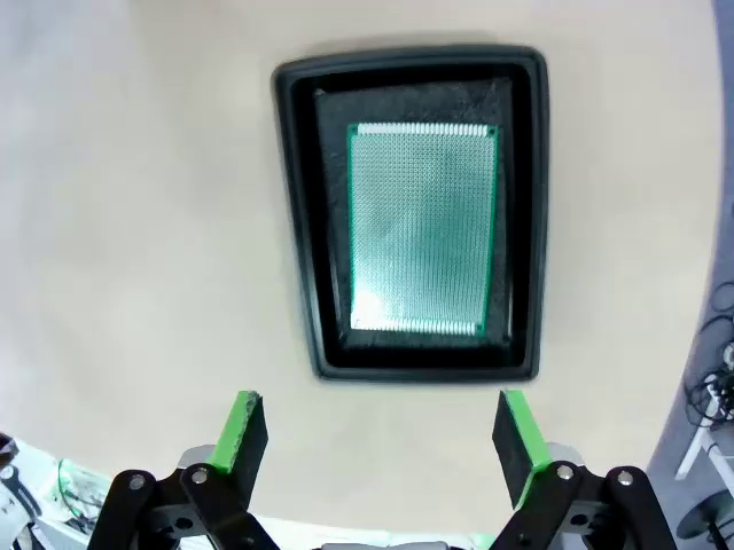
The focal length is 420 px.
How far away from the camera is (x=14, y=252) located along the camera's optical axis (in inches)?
11.74

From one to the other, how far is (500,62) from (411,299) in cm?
14.2

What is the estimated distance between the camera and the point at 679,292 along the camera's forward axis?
228mm

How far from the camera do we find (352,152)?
0.216 metres

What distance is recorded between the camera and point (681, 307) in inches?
9.08

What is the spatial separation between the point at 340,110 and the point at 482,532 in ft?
1.204

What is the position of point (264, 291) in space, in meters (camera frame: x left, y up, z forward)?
(0.069, -0.006, 0.269)

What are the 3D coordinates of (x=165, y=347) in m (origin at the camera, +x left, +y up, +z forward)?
(0.162, -0.052, 0.301)

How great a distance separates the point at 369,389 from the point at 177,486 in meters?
0.201

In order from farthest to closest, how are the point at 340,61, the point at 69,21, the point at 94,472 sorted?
the point at 94,472 → the point at 69,21 → the point at 340,61

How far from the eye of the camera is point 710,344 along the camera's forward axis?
3.666ft

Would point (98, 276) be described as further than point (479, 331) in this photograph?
Yes

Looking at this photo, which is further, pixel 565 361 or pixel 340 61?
pixel 565 361

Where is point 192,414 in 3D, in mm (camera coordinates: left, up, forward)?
(152, -113, 322)

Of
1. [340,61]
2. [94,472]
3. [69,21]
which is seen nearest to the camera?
[340,61]

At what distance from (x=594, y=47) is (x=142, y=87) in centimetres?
28.7

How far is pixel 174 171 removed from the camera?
0.248m

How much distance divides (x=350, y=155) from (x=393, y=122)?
0.097ft

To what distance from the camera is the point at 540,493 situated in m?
0.082

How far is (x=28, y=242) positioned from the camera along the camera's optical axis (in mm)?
290

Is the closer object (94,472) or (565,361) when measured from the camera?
(565,361)

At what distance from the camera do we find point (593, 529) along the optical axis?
0.266 ft

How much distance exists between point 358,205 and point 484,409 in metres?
0.169
